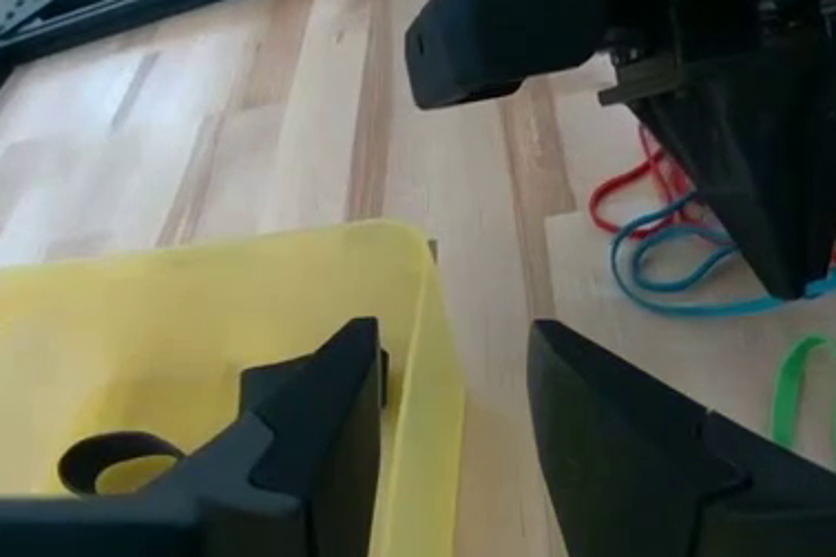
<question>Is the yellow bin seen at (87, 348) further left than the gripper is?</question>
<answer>Yes.</answer>
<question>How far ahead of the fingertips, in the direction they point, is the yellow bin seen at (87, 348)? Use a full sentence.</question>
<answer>The approach-axis offset between the TCP and the yellow bin seen at (87, 348) is 155 mm.</answer>
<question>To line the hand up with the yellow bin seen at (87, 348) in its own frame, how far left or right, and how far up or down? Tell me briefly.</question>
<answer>You'd move 133 mm to the left and 89 mm down.</answer>
